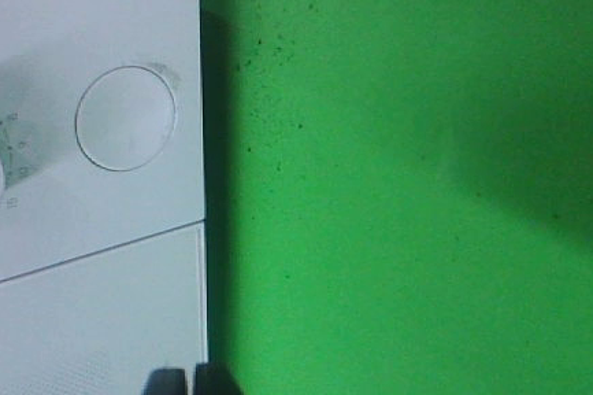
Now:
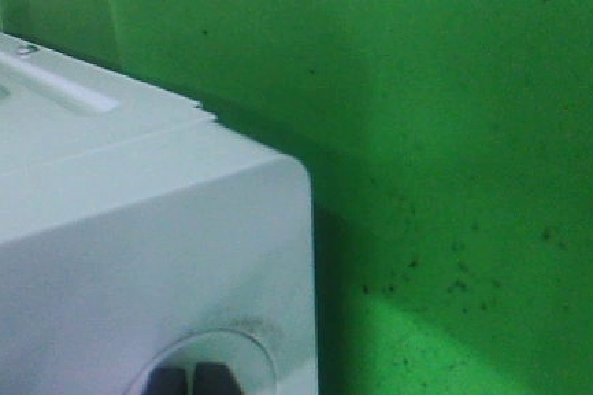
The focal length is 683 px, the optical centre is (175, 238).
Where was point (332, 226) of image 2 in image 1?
[221, 28]
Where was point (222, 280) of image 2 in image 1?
[144, 34]
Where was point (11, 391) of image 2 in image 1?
[21, 75]
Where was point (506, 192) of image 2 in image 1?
out of view
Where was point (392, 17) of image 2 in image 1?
out of view
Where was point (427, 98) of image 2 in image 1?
out of view
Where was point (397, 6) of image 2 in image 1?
out of view
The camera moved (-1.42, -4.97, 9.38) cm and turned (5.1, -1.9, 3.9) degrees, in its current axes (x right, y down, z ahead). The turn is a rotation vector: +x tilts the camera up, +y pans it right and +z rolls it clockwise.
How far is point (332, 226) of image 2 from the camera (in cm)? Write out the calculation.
Match in image 1: (221, 28)
Lens distortion: small
Corrected for the turn = (221, 28) rotated by (-5.1, 1.9, -3.9) degrees = (230, 89)
Shift in y = 89 - 226 = -137 px
Pixels from centre = 89 - 238 = -149 px
Depth = (focal length × move down - pixels from centre × move ahead) / shift = (683 × (-4.97) - (-149) × 9.38) / (-137) = (-3394.51 - (-1397.62)) / (-137) = -1996.89 / (-137) = 14.6 cm
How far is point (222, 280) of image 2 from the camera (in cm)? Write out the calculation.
Match in image 1: (144, 34)
Lens distortion: small
Corrected for the turn = (144, 34) rotated by (-5.1, 1.9, -3.9) degrees = (156, 101)
Shift in y = 101 - 280 = -179 px
Pixels from centre = 101 - 238 = -137 px
Depth = (focal length × move down - pixels from centre × move ahead) / shift = (683 × (-4.97) - (-137) × 9.38) / (-179) = (-3394.51 - (-1285.06)) / (-179) = -2109.45 / (-179) = 11.8 cm
